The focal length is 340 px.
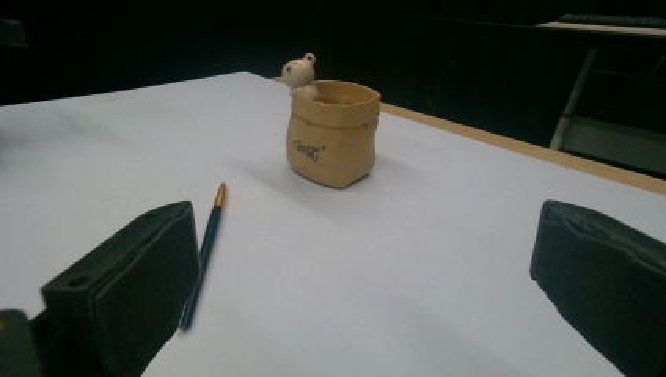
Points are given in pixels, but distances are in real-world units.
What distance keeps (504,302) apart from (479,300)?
1.4cm

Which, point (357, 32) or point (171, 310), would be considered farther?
point (357, 32)

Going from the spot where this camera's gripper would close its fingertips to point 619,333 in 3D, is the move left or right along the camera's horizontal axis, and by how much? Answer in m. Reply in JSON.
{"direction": "right", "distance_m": 0.047}

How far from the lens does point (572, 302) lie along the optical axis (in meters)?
0.07

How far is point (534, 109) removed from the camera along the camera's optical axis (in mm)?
1844

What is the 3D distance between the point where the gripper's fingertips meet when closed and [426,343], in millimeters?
102

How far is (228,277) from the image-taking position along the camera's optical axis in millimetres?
209

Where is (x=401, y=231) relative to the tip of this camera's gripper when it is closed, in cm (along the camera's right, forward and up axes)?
(4.2, 14.2, -2.6)

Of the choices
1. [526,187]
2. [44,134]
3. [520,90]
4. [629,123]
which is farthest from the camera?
[520,90]

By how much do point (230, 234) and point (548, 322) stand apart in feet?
0.67

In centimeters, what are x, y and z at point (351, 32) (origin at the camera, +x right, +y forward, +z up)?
(8.8, 161.7, 74.1)

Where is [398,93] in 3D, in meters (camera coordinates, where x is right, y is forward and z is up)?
(0.322, 1.672, 0.464)

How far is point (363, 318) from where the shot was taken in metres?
0.19

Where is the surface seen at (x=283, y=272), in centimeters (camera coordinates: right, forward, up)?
(-3.1, 21.4, -5.3)

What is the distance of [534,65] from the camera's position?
1.76 meters

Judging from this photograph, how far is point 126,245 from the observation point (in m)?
0.06

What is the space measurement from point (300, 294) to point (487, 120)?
209.4 cm

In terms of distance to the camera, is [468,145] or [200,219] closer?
[200,219]

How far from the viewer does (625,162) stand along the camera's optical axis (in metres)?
1.41

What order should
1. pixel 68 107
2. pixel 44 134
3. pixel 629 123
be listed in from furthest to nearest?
pixel 629 123 → pixel 68 107 → pixel 44 134

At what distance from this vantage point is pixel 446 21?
113.4 centimetres

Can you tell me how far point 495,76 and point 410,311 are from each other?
6.654ft

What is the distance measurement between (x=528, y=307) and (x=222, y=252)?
0.19 meters

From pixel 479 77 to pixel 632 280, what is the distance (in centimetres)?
214.1

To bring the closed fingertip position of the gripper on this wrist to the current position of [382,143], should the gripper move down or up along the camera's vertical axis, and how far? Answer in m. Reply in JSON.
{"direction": "up", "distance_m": 0.059}

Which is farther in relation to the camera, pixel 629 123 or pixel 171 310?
pixel 629 123

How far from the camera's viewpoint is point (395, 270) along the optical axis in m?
0.22
